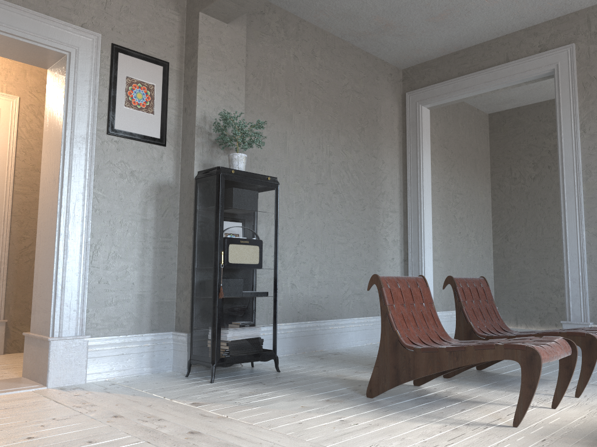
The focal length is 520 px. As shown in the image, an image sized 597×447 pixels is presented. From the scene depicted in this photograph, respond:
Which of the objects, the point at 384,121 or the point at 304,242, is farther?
the point at 384,121

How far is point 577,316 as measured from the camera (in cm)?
477

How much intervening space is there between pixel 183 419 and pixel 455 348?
1.39 metres

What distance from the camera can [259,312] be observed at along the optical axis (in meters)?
3.74

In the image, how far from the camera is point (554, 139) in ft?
24.2

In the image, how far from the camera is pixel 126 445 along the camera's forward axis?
2.10 meters

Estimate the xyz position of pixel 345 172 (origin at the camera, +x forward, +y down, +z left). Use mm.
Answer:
(5502, -544, -262)

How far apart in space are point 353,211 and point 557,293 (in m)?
3.54

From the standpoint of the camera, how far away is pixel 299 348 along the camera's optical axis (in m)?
4.81

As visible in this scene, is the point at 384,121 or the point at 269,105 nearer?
the point at 269,105

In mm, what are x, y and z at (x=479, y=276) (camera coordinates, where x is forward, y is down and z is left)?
(7517, 768, -2311)

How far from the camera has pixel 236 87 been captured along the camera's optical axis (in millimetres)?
4267

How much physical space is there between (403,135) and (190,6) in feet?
10.1

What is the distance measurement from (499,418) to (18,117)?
4839mm

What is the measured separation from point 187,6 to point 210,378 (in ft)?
9.59

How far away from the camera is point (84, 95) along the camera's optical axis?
139 inches

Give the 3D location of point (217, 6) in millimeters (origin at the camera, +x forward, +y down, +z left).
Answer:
(3968, -1673, 792)

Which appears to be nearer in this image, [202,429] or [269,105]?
[202,429]

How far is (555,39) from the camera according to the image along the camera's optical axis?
5145 millimetres

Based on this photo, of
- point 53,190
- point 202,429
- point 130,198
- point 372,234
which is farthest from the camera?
point 372,234

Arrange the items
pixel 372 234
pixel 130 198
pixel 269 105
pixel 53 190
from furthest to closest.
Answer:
pixel 372 234
pixel 269 105
pixel 130 198
pixel 53 190

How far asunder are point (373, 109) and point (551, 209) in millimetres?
3196

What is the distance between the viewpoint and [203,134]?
4000 millimetres
